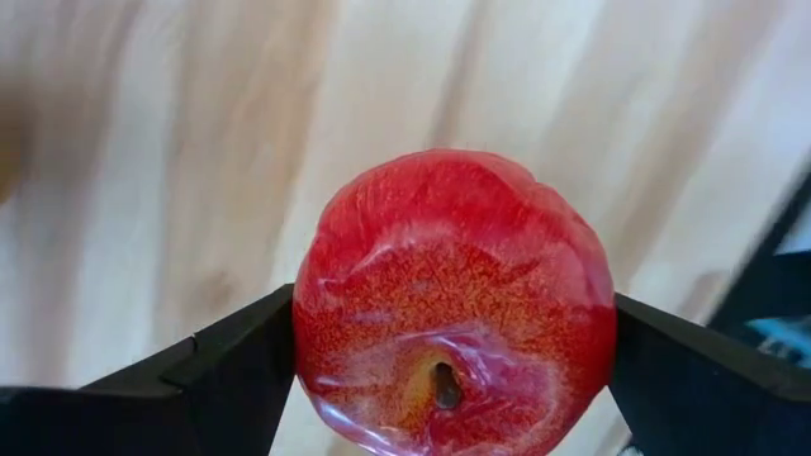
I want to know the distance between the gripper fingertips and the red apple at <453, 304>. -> 32mm
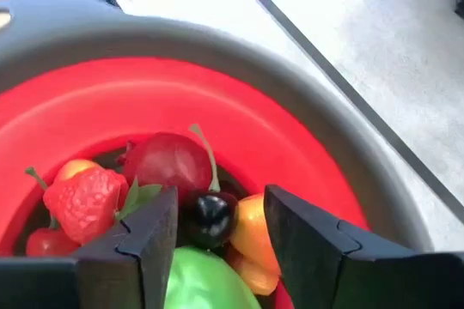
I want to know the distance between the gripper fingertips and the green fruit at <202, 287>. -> 32mm
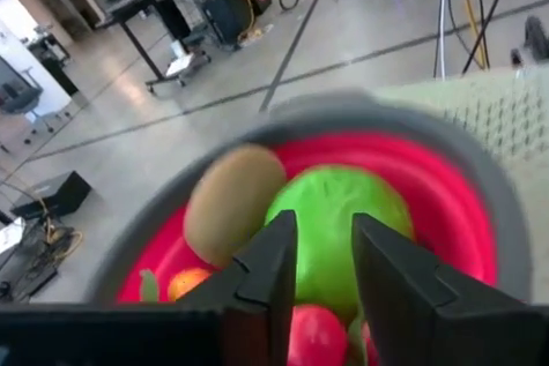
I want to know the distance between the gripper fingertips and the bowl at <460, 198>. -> 79mm
